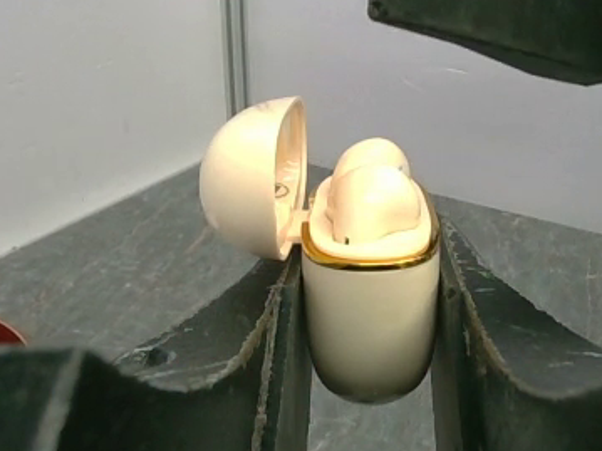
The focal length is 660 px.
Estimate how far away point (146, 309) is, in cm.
64.1
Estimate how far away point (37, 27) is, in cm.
74.6
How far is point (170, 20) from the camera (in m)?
0.922
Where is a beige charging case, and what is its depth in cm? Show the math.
Pixel: (368, 233)
Endpoints: (248, 108), (428, 359)
Apparent size = √((428 - 248)² + (359 - 108)²) = 309 px
Actual size ≈ 4.9 cm
Distance = focal length × actual size / apparent size = 660 × 4.9 / 309 = 10.5 cm
